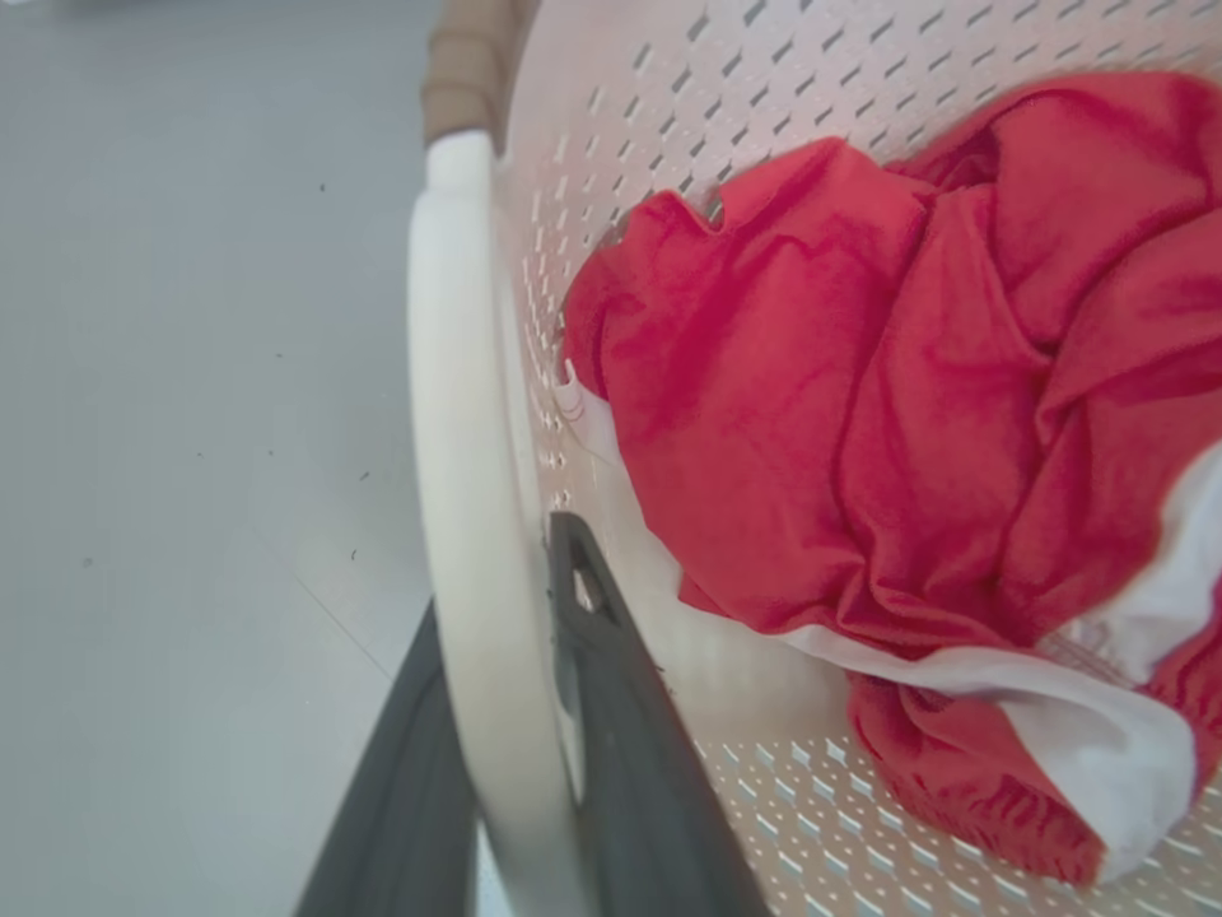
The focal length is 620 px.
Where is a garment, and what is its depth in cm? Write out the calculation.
Position in the image: (954, 373)
Edges: (864, 743), (1014, 94)
Span in the image = √((1014 − 864)² + (743 − 94)²) = 666 px
Real span ≈ 18.3 cm
Distance = focal length × real span / span in the image = 620 × 18.3 / 666 = 17.0 cm
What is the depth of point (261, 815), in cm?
22.9
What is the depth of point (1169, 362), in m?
0.14
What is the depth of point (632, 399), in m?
0.19
